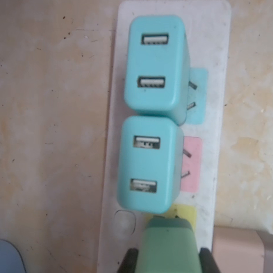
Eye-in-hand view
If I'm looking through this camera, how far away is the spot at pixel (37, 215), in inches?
Roughly 7.6 in.
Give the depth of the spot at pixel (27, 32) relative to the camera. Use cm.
Roughly 20.6 cm.
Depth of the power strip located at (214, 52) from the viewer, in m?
Roughly 0.123 m.
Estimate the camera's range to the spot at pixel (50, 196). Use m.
Roughly 0.190 m.
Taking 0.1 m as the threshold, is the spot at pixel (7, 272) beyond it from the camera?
Yes.
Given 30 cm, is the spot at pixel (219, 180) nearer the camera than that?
Yes.
